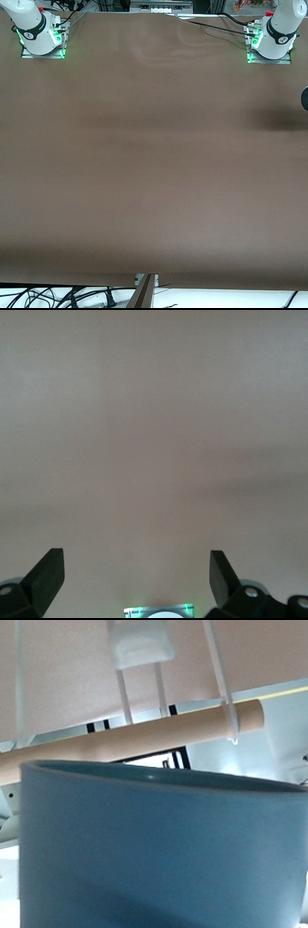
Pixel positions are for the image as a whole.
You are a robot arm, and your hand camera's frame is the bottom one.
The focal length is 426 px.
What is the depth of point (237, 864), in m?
0.076
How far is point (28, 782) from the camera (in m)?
0.083
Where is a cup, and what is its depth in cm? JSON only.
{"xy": [165, 893], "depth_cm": 7.4}
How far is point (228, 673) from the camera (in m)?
0.528
